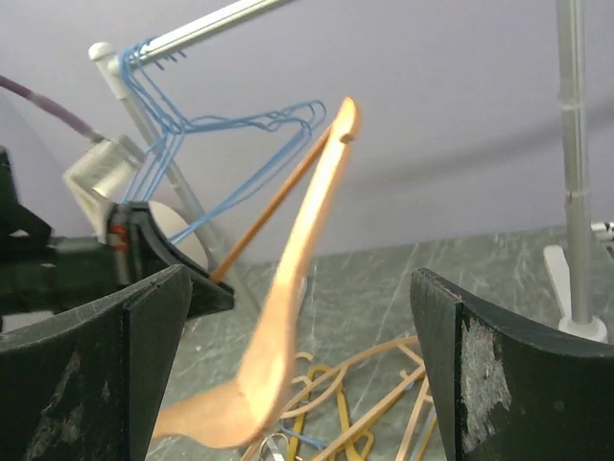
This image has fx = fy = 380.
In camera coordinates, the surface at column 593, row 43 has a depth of 56.3 cm.
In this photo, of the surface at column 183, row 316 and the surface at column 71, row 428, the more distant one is the surface at column 183, row 316.
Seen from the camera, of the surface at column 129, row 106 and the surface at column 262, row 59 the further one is the surface at column 262, row 59.
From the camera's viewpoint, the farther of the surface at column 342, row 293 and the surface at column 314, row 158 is the surface at column 342, row 293.
